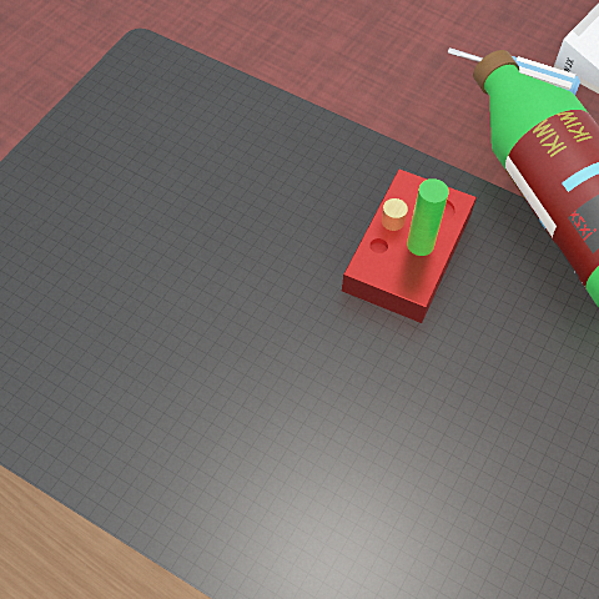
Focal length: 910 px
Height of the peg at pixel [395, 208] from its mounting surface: 14mm
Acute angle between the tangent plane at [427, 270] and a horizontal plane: 0 degrees
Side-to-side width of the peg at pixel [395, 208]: 16mm
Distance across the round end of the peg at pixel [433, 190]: 18mm
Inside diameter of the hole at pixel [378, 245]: 12mm
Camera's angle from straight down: 31 degrees
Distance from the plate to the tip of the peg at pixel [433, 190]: 56mm
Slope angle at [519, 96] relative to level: 37 degrees
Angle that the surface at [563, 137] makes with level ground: 16 degrees
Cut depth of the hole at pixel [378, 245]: 5mm
